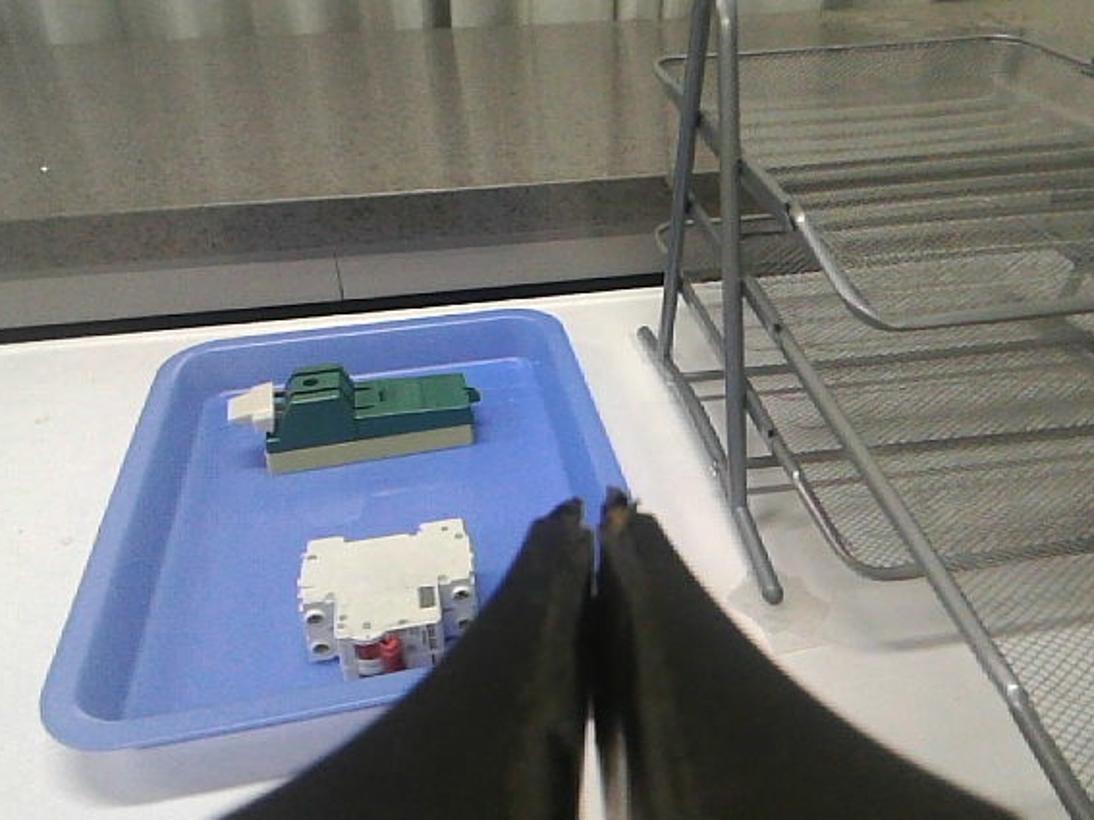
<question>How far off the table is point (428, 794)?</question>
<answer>28.0 centimetres.</answer>
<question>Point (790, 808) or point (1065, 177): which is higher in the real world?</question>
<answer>Point (790, 808).</answer>
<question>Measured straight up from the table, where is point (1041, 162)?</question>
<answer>15.8 centimetres.</answer>
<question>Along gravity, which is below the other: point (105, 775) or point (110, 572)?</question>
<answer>Point (105, 775).</answer>
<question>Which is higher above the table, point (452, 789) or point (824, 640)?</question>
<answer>Point (452, 789).</answer>
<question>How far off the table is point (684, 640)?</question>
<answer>27.2 centimetres.</answer>
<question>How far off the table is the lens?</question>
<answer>33.7 centimetres.</answer>
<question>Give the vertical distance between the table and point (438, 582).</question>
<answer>3.8 centimetres.</answer>
